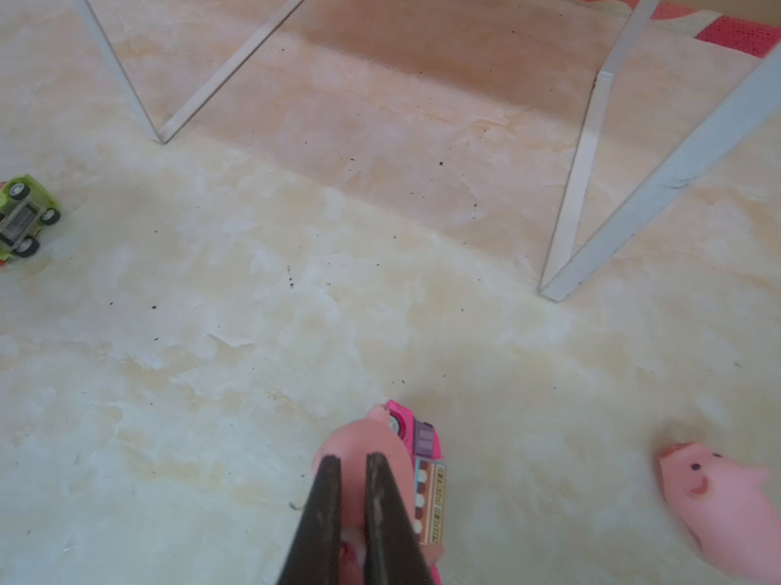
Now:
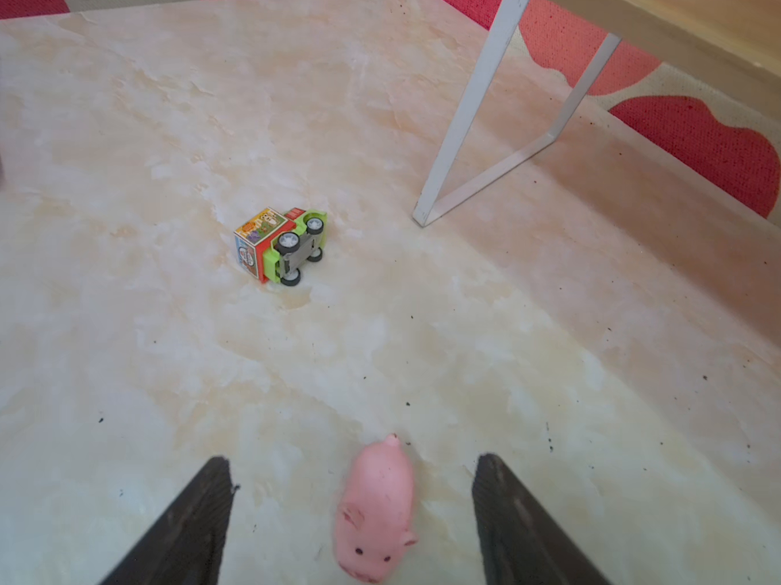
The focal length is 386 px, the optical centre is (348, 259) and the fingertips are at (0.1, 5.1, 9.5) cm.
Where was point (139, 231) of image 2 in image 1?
out of view
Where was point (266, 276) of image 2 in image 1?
out of view
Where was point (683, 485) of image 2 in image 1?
[411, 262]
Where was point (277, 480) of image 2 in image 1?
[33, 420]
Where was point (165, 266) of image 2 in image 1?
out of view
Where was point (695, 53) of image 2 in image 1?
out of view
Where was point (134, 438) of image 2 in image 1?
out of view
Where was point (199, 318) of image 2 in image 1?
out of view
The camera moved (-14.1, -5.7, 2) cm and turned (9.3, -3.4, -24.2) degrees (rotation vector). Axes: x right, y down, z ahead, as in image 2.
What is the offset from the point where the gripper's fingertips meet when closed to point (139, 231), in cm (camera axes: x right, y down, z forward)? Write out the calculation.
Match in image 1: out of view, so can't triangulate
Depth ≈ 24.3 cm
Right of the camera ≈ -13.2 cm
Down from the camera ≈ -1.6 cm
Offset = (right, down, depth) - fingertips = (-13.2, -1.6, 24.3) - (0.1, 5.1, 9.5) = (-13.3, -6.7, 14.8) cm
Between the fingers? no
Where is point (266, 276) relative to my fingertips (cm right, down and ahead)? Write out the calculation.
Match in image 1: out of view, so can't triangulate
Depth ≈ 23.0 cm
Right of the camera = (x - centre x) * depth / focal length = (266 - 348) * 23.0 / 386 = -4.9 cm
Down from the camera = (y - centre y) * depth / focal length = (276 - 259) * 23.0 / 386 = 1.0 cm
Offset = (right, down, depth) - fingertips = (-4.9, 1.0, 23.0) - (0.1, 5.1, 9.5) = (-5.0, -4.1, 13.5) cm
Between the fingers? no
